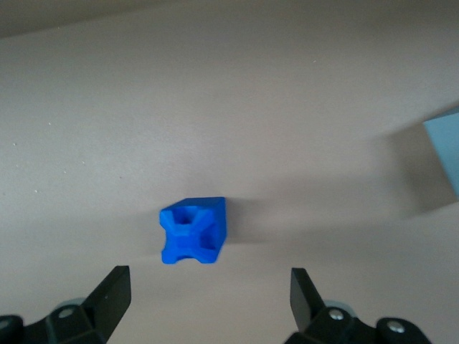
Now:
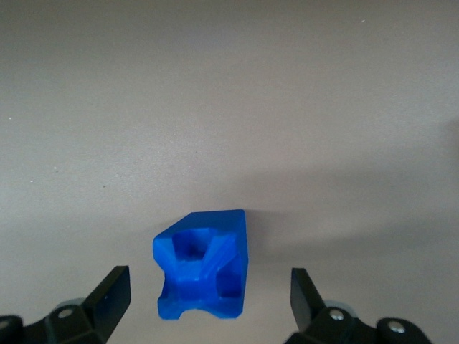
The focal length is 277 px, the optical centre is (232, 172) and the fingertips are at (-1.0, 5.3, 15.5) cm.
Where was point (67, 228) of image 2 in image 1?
[91, 207]
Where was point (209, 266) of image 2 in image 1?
[195, 228]
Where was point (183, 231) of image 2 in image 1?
[179, 207]
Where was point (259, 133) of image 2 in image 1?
[238, 141]
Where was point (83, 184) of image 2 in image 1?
[104, 175]
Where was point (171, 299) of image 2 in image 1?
[170, 249]
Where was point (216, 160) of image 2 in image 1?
[205, 160]
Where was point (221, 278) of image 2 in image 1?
[203, 239]
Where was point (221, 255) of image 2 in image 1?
[203, 222]
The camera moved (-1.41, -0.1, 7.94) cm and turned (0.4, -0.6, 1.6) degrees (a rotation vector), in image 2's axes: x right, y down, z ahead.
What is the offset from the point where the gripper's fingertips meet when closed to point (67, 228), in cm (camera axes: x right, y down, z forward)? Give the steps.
In image 1: (91, 207)
Lens distortion: small
Corrected for the turn = (91, 207) rotated by (-0.4, 0.6, -1.6) degrees = (96, 213)
Disparity in x = 96 − 67 = 29 px
Pixels from centre = 96 − 232 = -136 px
Depth = (focal length × move right − pixels from centre × move ahead) / disparity = (277 × (-1.41) − (-136) × 7.94) / 29 = (-390.57 − (-1079.84)) / 29 = 689.27 / 29 = 23.8 cm
Right of the camera ≈ -14.4 cm
Down from the camera ≈ 4.9 cm
Offset = (right, down, depth) − fingertips = (-14.4, 4.9, 23.8) − (-1.0, 5.3, 15.5) = (-13.4, -0.4, 8.3) cm
Between the fingers? no
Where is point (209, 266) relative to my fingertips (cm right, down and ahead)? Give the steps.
In image 1: (195, 228)
Lens distortion: small
Corrected for the turn = (195, 228) rotated by (-0.4, 0.6, -1.6) degrees = (200, 231)
Disparity in y = 231 − 266 = -35 px
Pixels from centre = 231 − 172 = 59 px
Depth = (focal length × move down − pixels from centre × move ahead) / disparity = (277 × (-0.1) − 59 × 7.94) / (-35) = (-27.7 − 468.46) / (-35) = -496.16 / (-35) = 14.2 cm
Right of the camera = (x − centre x) × depth / focal length = (209 − 232) × 14.2 / 277 = -1.2 cm
Down from the camera = (y − centre y) × depth / focal length = (266 − 172) × 14.2 / 277 = 4.8 cm
Offset = (right, down, depth) − fingertips = (-1.2, 4.8, 14.2) − (-1.0, 5.3, 15.5) = (-0.2, -0.5, -1.3) cm
Between the fingers? yes
